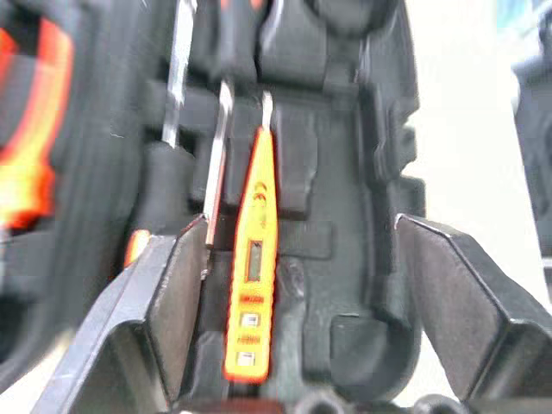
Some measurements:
Now determine: the spot at pixel column 47, row 199 or the spot at pixel column 340, row 201, which is farther from the camera? Answer: the spot at pixel column 340, row 201
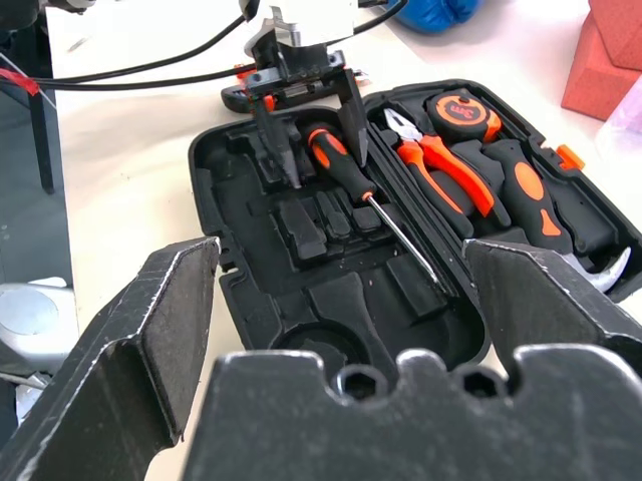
Now determine: the spot at pixel column 393, row 224 or the spot at pixel column 117, row 40, which is farther from the camera? Answer: the spot at pixel column 117, row 40
